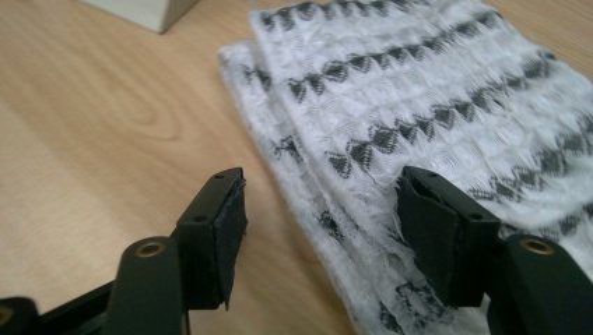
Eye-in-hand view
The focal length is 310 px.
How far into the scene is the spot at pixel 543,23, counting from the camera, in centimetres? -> 17.2 centimetres
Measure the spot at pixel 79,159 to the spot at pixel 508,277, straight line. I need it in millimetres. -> 140 millimetres
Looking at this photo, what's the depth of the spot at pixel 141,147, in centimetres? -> 12.1 centimetres
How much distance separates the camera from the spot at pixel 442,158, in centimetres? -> 10.3 centimetres
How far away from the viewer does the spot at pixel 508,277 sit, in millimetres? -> 57 millimetres
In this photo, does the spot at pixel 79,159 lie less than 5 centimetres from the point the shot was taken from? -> no
